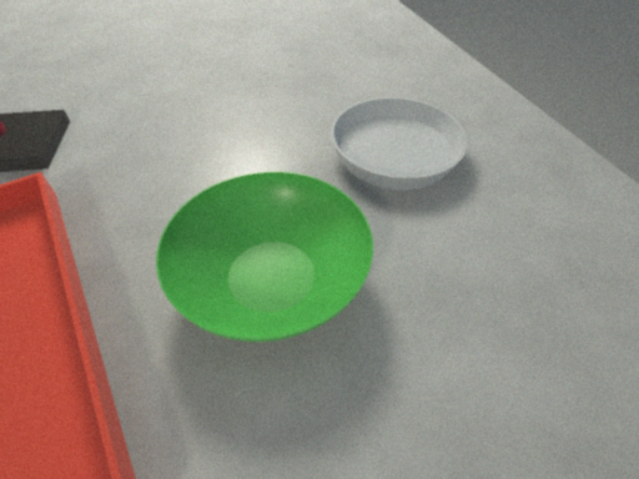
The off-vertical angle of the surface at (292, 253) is 89 deg.
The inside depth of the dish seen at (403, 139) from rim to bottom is 16 millimetres.
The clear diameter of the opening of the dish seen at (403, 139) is 111 millimetres.
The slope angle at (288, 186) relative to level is 58 deg.
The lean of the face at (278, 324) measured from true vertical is 53 deg.
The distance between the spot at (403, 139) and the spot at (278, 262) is 174 millimetres.
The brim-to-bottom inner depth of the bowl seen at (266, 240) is 36 millimetres.
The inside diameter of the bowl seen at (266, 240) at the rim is 127 millimetres.
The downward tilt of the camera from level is 50 deg.
